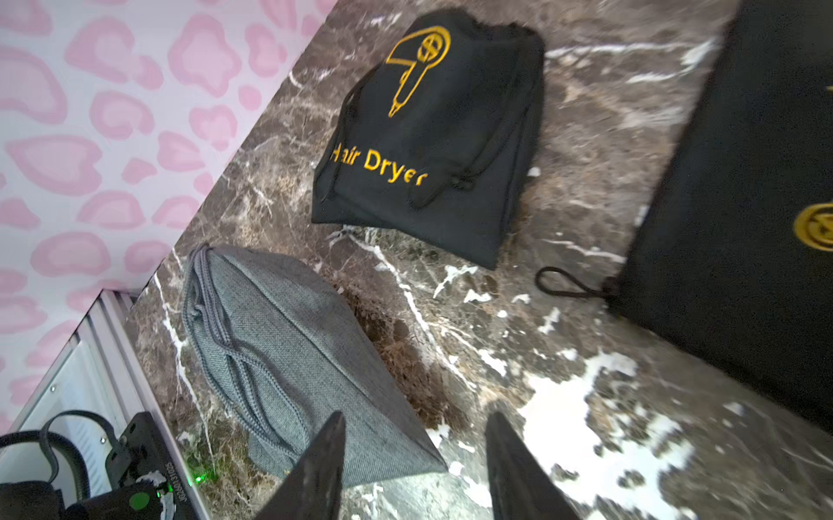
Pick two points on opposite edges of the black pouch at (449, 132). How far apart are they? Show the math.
True size ~ 15.6 cm
Edge pixels: (343, 104), (532, 154)
Size in pixels = sqrt((532 - 343)**2 + (154 - 104)**2) = 196 px
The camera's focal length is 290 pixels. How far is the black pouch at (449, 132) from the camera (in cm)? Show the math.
Depth = focal length * true size / size in pixels = 290 * 15.6 / 196 = 23.1 cm
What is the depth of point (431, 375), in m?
0.24
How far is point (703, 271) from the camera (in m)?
0.18
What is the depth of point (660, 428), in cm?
18.0
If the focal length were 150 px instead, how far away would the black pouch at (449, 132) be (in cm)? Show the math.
Depth = focal length * true size / size in pixels = 150 * 15.6 / 196 = 11.9 cm
